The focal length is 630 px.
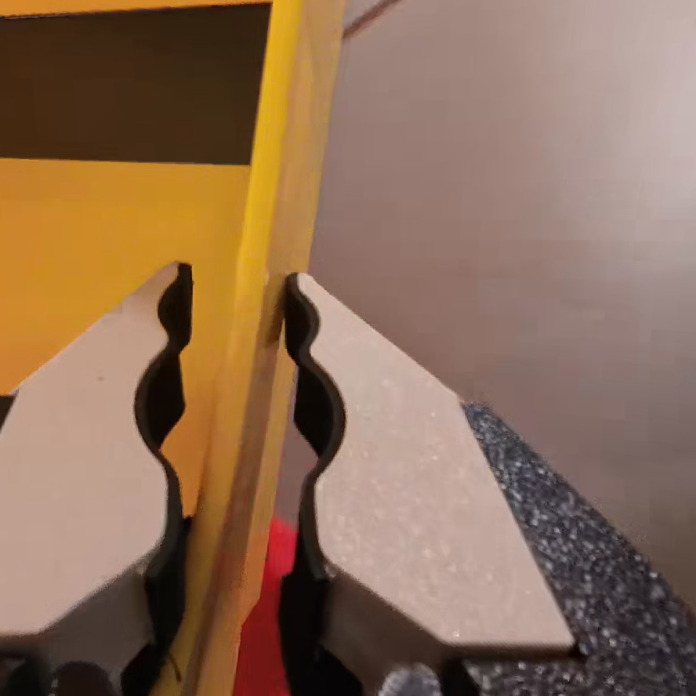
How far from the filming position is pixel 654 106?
0.485m

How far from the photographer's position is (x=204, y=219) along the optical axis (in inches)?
7.88

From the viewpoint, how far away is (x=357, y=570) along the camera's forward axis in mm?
71

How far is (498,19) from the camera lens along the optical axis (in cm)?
60.5

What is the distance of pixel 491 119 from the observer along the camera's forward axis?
52.0cm

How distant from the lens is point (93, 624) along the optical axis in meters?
0.063

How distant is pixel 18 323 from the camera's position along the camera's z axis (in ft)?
0.665
